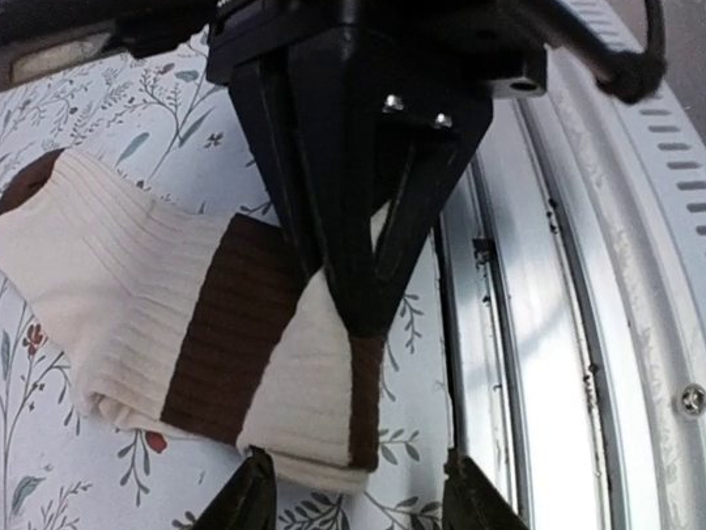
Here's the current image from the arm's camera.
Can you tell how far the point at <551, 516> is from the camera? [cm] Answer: 10.6
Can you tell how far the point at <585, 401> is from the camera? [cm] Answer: 12.1
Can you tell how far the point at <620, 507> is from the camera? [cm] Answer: 10.2
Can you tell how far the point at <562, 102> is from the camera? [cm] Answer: 17.8
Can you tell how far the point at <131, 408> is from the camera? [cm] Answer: 14.2
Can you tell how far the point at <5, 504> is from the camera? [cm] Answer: 13.3
